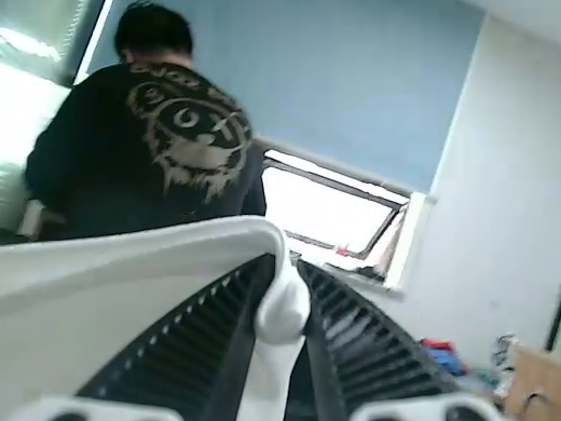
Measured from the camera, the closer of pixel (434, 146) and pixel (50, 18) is pixel (50, 18).
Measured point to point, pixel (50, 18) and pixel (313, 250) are 4.0 feet apart.
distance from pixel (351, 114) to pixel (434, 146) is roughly 1.2 feet
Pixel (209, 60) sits 6.2 feet from the camera.
